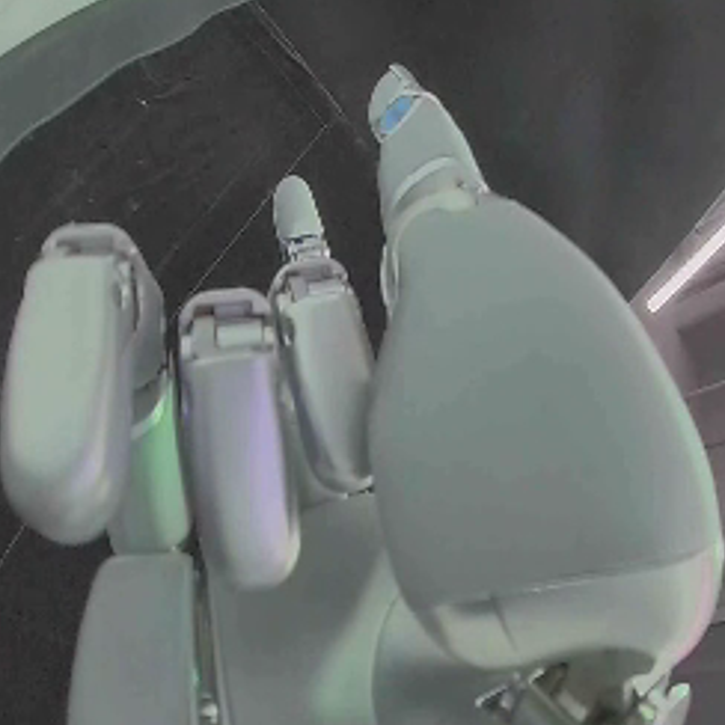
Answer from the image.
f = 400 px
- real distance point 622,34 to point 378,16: 23.9 inches
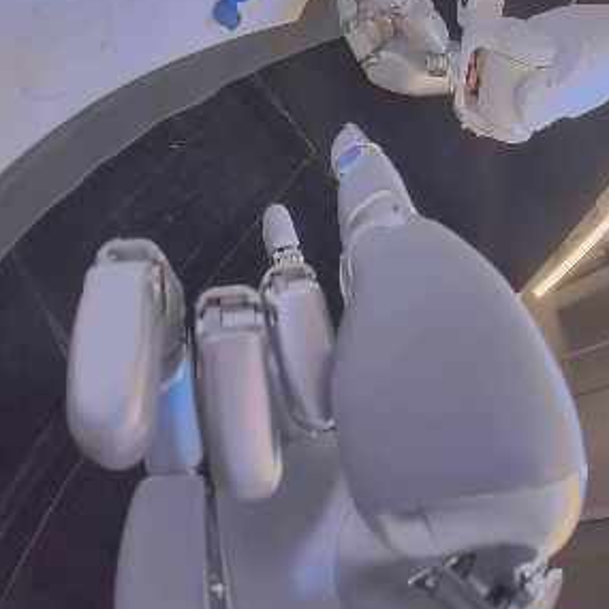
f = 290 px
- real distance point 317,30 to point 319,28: 0.2 inches
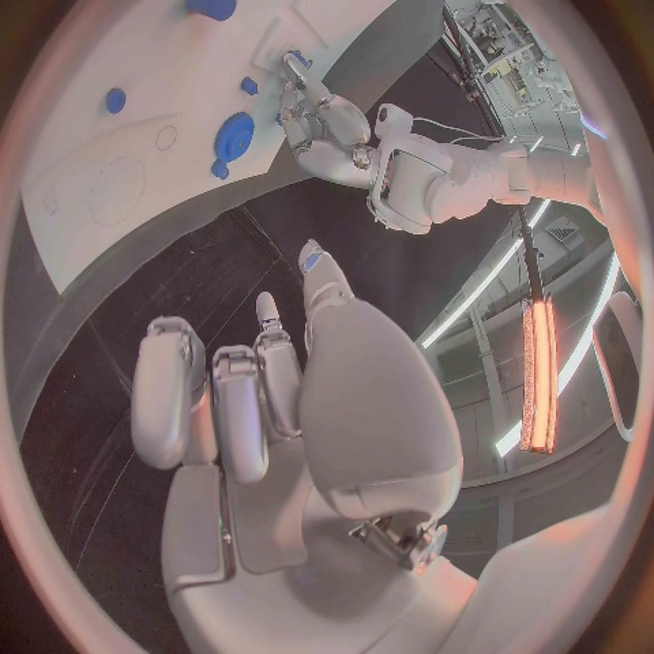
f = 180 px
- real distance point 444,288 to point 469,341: 68.9 inches
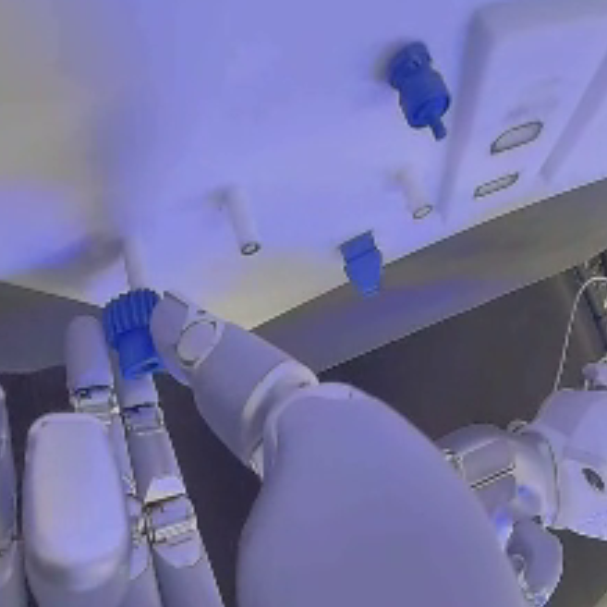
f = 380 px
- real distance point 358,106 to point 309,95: 0.7 inches
